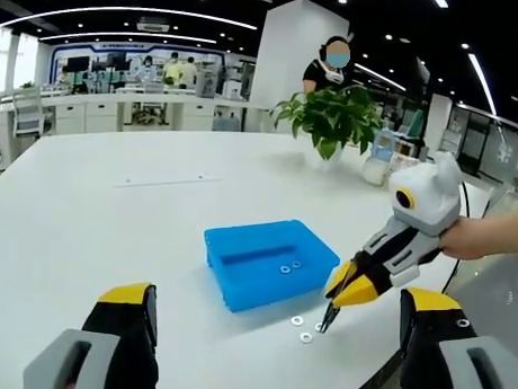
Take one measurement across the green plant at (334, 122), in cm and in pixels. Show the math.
True size ≈ 32.5 cm
Opposite edges: (291, 128), (380, 117)
Size in the image = √((380 - 291)² + (128 - 117)²) = 90 px
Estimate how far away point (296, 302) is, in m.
0.293
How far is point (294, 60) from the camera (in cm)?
283.4
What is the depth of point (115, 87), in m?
3.688
